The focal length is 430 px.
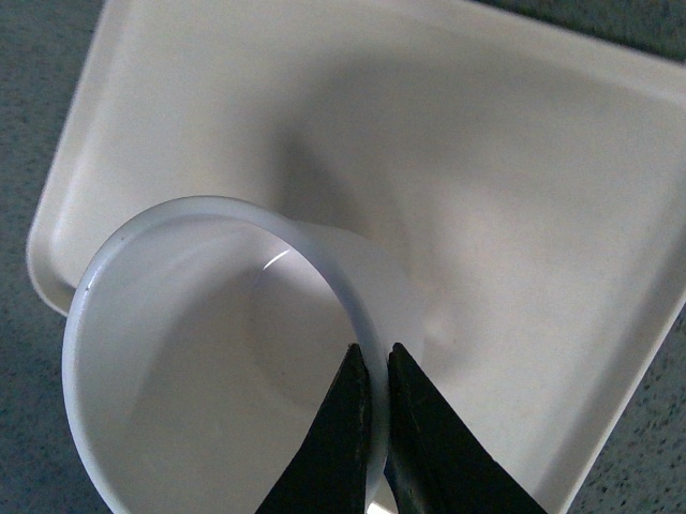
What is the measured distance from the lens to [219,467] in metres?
0.133

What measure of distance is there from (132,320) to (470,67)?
168 millimetres

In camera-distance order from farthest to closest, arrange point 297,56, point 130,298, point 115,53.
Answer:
point 115,53 > point 297,56 > point 130,298

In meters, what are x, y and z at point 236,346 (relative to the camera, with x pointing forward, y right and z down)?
(0.175, -0.044, 0.035)

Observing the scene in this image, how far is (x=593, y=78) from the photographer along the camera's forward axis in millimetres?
174

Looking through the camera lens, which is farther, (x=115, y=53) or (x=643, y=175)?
(x=115, y=53)

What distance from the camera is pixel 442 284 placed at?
19.0cm

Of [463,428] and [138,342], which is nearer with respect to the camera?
[463,428]

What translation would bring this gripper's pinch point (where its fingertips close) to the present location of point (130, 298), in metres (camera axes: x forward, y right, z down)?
(0.023, -0.070, -0.012)

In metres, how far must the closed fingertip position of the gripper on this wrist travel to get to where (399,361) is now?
0.011

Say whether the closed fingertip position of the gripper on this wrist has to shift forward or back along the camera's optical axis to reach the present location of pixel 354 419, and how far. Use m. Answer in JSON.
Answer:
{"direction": "back", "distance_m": 0.027}

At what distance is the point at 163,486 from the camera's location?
11.8 cm

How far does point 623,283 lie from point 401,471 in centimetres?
14.4

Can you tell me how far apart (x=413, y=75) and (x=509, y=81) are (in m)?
0.042

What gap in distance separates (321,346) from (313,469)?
12.2 centimetres

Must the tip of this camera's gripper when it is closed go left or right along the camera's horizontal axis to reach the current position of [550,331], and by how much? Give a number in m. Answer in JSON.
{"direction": "right", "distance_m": 0.079}

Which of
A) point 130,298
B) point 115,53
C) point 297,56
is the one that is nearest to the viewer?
point 130,298

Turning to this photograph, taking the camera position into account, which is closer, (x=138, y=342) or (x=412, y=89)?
(x=138, y=342)

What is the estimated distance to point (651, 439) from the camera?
0.559ft

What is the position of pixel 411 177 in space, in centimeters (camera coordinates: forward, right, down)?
(19.3, 3.1, -3.8)

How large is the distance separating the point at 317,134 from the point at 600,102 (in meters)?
0.122

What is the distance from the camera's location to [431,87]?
19.1 cm

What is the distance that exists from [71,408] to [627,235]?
0.202m

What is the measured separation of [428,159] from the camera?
19.1 centimetres

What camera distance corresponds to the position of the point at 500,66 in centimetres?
18.3

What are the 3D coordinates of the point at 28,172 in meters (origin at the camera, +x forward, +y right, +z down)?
(0.248, -0.185, -0.053)

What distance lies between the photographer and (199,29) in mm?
219
